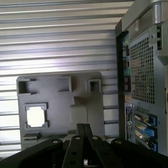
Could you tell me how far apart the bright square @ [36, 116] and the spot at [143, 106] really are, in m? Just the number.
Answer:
0.236
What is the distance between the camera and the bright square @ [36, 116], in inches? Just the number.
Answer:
12.8
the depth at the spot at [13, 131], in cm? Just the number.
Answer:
34.0
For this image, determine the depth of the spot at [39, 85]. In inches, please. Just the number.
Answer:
13.4
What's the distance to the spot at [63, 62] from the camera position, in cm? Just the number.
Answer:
35.2
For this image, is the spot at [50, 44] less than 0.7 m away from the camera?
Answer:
Yep
